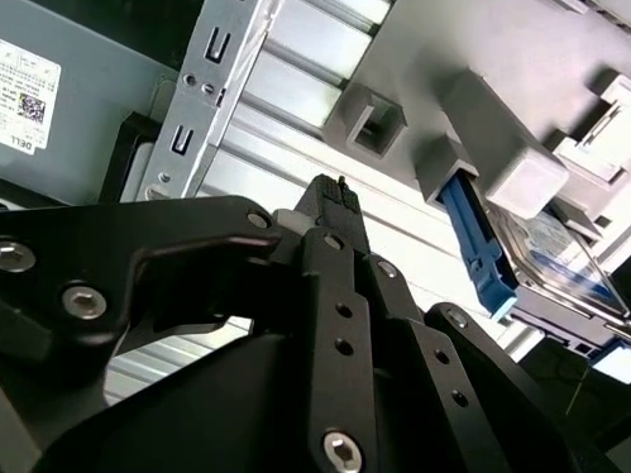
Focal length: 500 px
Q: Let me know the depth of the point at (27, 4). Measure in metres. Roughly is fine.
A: 0.18 m
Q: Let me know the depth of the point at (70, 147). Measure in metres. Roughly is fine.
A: 0.20 m
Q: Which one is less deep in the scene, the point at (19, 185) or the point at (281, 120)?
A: the point at (19, 185)
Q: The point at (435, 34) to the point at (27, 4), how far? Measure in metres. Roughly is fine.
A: 0.24 m
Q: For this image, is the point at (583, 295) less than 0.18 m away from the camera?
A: no
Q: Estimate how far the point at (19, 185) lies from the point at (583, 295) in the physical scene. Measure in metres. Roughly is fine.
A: 0.28 m
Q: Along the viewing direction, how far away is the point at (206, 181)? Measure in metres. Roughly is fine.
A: 0.39 m
